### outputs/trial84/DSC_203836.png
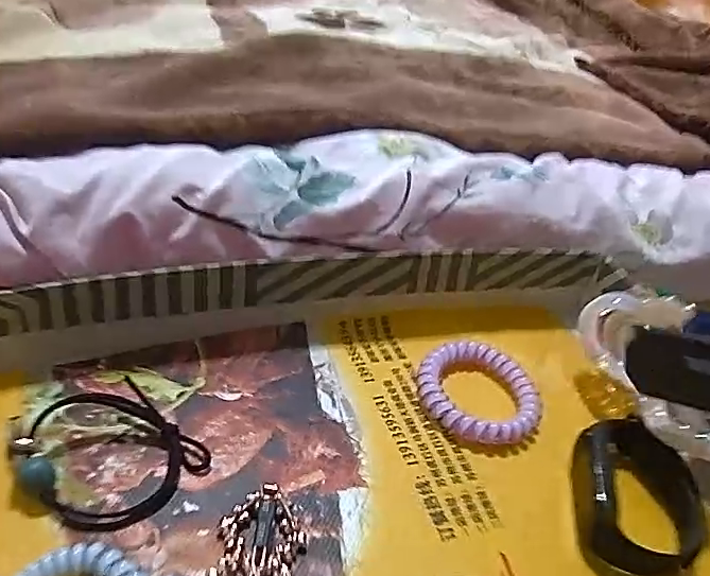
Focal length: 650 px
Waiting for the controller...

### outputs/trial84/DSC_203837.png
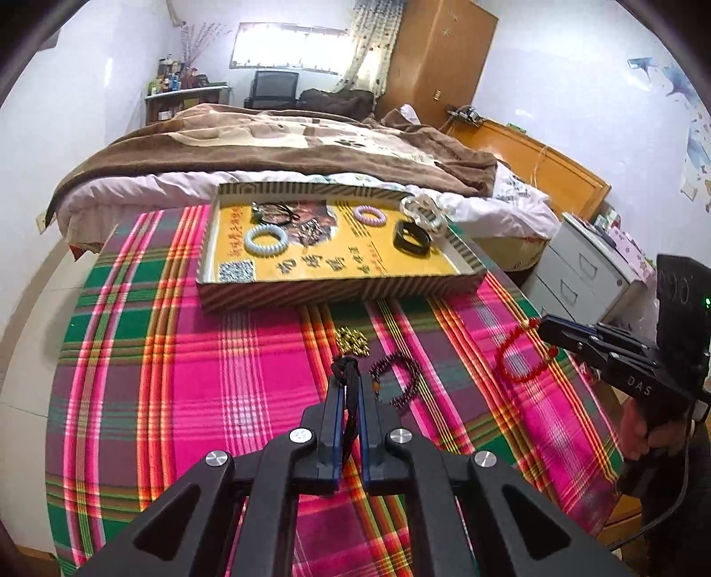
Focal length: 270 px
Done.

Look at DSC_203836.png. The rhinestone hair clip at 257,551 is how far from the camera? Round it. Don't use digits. Eighteen centimetres.
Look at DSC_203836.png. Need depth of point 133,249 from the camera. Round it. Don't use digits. Forty-six centimetres.
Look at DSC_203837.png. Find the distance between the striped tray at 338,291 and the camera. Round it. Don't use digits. Twenty-five centimetres.
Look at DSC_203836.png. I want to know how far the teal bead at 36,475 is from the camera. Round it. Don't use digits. Eighteen centimetres.
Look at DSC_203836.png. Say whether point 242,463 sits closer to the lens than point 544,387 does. Yes.
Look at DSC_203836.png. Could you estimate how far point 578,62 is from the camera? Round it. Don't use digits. One hundred nine centimetres.
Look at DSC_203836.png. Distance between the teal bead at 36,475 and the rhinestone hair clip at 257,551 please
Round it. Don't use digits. Seven centimetres.
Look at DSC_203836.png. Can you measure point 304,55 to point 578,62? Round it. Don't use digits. Fifty-eight centimetres.
